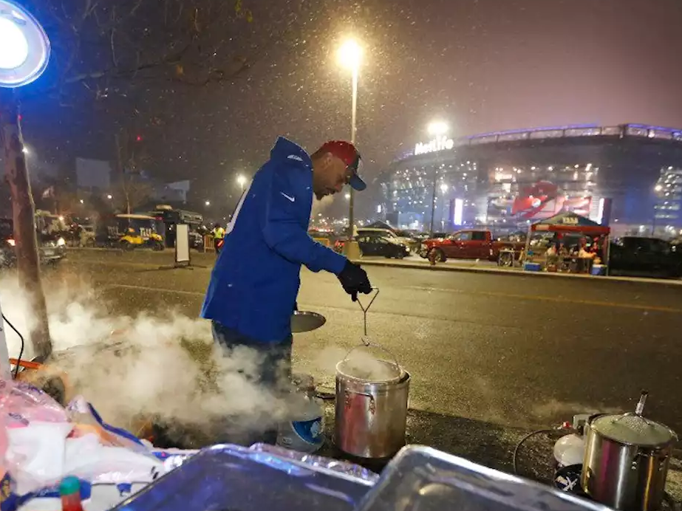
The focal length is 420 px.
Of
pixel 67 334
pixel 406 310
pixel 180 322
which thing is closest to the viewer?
pixel 67 334

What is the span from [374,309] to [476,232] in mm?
16568

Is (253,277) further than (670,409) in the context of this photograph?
No

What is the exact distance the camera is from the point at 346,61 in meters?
18.0

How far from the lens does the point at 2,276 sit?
32.9 ft

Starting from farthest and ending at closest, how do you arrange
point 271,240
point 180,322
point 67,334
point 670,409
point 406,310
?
point 406,310, point 180,322, point 67,334, point 670,409, point 271,240

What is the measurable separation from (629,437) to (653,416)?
247cm

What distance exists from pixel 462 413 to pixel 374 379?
157cm

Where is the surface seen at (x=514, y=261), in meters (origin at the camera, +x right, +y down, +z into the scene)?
(8.95, 0.32, 22.67)

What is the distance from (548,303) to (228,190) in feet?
212

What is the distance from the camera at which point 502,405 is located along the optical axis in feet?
14.4

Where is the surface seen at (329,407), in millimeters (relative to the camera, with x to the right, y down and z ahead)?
(-118, 1481, 4118)

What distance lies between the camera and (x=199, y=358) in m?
5.24

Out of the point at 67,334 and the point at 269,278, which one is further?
the point at 67,334

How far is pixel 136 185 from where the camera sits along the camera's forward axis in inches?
1609

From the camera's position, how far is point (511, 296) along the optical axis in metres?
11.2

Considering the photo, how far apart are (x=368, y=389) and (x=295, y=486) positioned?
1.92m

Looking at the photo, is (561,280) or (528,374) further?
(561,280)

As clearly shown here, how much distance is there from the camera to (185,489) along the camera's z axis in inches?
42.4

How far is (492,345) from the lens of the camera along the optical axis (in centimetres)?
653

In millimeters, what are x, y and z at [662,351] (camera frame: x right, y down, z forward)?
(4709, 1419, 6562)

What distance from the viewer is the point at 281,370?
2.91 metres

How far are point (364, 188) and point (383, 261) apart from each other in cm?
1705
